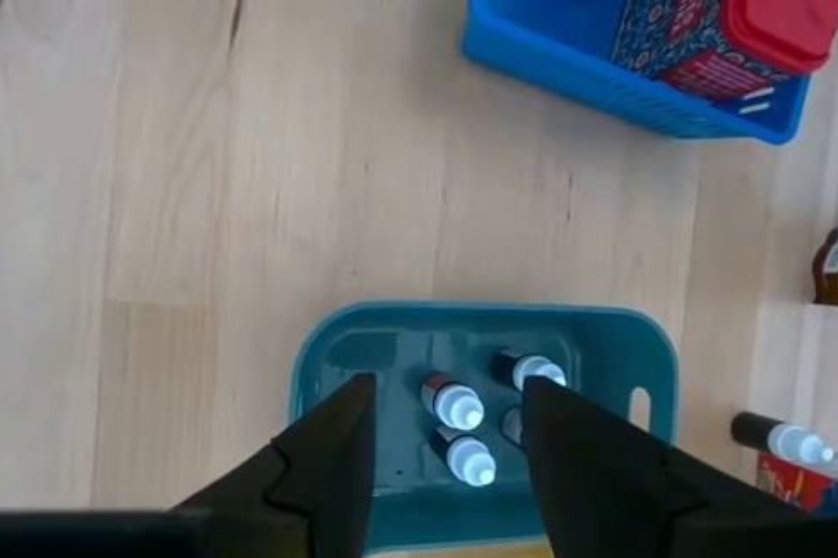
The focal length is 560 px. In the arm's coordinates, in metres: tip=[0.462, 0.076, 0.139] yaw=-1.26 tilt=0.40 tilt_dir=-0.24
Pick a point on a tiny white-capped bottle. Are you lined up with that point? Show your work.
Tiny white-capped bottle: pixel (452, 403)
Going straight down, the gripper lands at: (357, 339)
Error right in the image ≈ 0.033 m
Error up in the image ≈ -0.023 m
Image right, in the arm's axes = (cos(yaw), sin(yaw)) = (cos(-1.26), sin(-1.26)) = (0.306, -0.952)
Image up, in the arm's axes = (-sin(yaw), cos(yaw)) = (0.952, 0.306)
Move = error right × image right + error up × image up = 0.033 × (0.306, -0.952) + (-0.023) × (0.952, 0.306) = (-0.012, -0.038) m
Target = tip + move = (0.462, 0.076) + (-0.012, -0.038) = (0.450, 0.038) m
Distance to move = √((-0.012)² + (-0.038)²) = 0.040 m
Lined up (within 0.02 m)? 0.040 ≥ 0.02, so no
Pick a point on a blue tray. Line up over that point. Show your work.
Blue tray: pixel (392, 339)
Going straight down, the gripper lands at: (357, 339)
Error right in the image ≈ 0.016 m
Error up in the image ≈ -0.001 m
Image right, in the arm's axes = (cos(yaw), sin(yaw)) = (cos(-1.26), sin(-1.26)) = (0.306, -0.952)
Image up, in the arm's axes = (-sin(yaw), cos(yaw)) = (0.952, 0.306)
Move = error right × image right + error up × image up = 0.016 × (0.306, -0.952) + (-0.001) × (0.952, 0.306) = (0.004, -0.016) m
Target = tip + move = (0.462, 0.076) + (0.004, -0.016) = (0.466, 0.060) m
Distance to move = √(0.004² + (-0.016)²) = 0.016 m
Lined up before moving (within 0.02 m)? 0.016 < 0.02, so yes
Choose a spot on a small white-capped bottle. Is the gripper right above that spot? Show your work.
Small white-capped bottle: pixel (520, 362)
Going straight down, the gripper lands at: (357, 339)
Error right in the image ≈ 0.067 m
Error up in the image ≈ -0.009 m
Image right, in the arm's axes = (cos(yaw), sin(yaw)) = (cos(-1.26), sin(-1.26)) = (0.306, -0.952)
Image up, in the arm's axes = (-sin(yaw), cos(yaw)) = (0.952, 0.306)
Move = error right × image right + error up × image up = 0.067 × (0.306, -0.952) + (-0.009) × (0.952, 0.306) = (0.012, -0.067) m
Target = tip + move = (0.462, 0.076) + (0.012, -0.067) = (0.474, 0.009) m
Distance to move = √(0.012² + (-0.067)²) = 0.068 m
Lined up (within 0.02 m)? 0.068 ≥ 0.02, so no
